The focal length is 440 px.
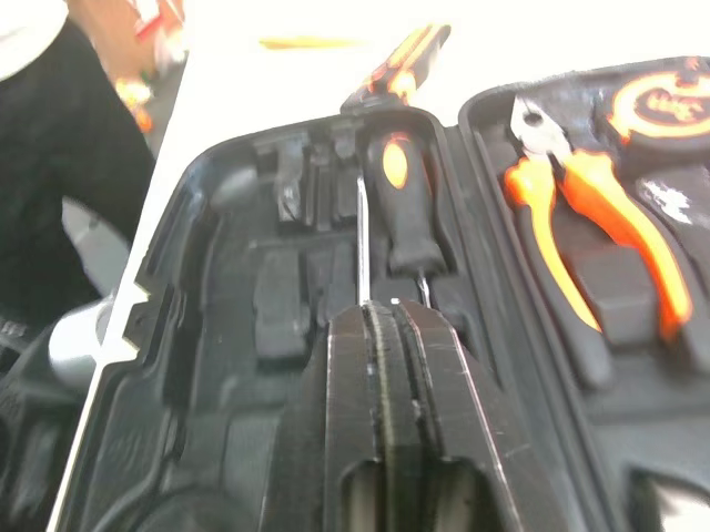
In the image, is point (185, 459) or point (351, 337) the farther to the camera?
point (185, 459)

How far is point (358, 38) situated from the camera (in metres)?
0.357

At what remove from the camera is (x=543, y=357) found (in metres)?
0.133

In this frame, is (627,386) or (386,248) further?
(386,248)

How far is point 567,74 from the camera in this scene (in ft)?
0.691

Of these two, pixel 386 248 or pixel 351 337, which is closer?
pixel 351 337

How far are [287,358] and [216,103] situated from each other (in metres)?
0.242

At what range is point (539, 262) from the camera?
0.155 m

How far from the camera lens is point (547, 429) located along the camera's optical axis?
0.399 ft

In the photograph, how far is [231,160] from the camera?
23.1cm

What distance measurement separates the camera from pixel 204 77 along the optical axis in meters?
0.362

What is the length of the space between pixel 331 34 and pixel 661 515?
38.1cm

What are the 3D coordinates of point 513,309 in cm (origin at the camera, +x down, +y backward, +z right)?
(1.6, -14.8, 5.3)

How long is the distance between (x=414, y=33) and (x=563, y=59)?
10.6cm

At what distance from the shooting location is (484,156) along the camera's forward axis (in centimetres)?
19.0

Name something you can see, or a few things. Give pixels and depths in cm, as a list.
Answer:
- screwdrivers (406, 211): 18.7 cm

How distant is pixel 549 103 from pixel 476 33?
0.148 m

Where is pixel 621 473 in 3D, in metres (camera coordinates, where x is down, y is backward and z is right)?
(0.058, -0.117, 0.073)
